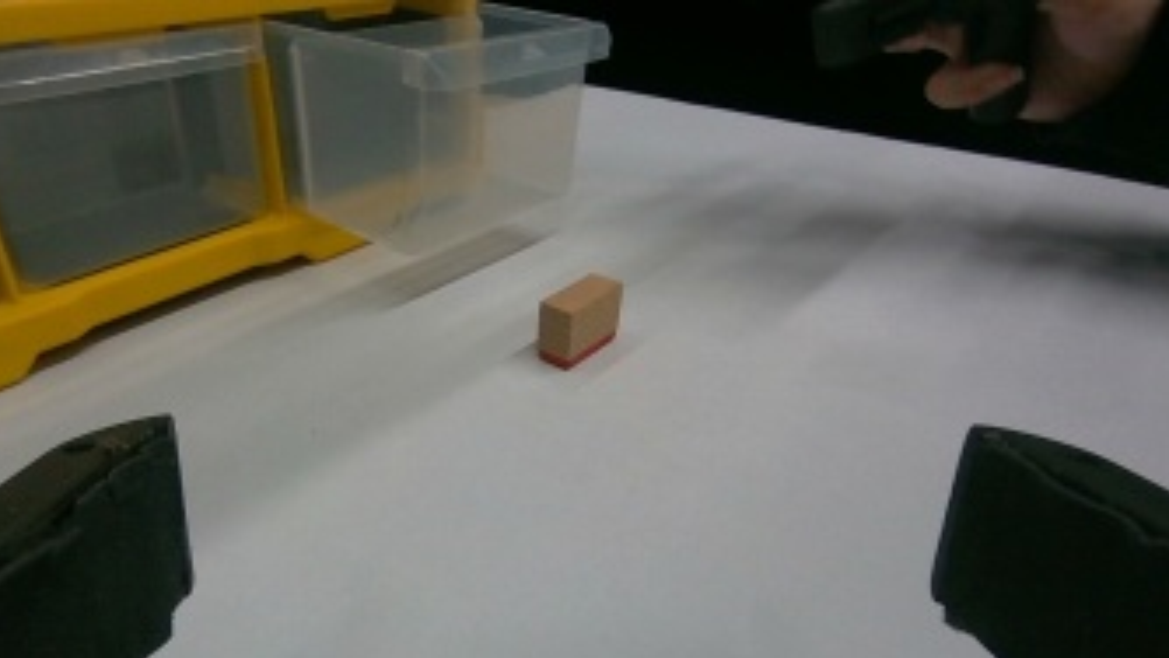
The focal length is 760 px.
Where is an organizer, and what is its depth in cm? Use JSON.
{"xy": [33, 162], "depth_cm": 26.6}
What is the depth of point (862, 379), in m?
0.29
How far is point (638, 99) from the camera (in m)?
0.67
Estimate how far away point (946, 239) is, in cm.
40.9
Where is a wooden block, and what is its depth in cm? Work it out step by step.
Pixel: (579, 309)
Edge pixels: (581, 281), (581, 358)
Size in pixels = 358 - 281 = 77 px
Actual size ≈ 2.9 cm
Depth = focal length × actual size / size in pixels = 760 × 2.9 / 77 = 28.6 cm
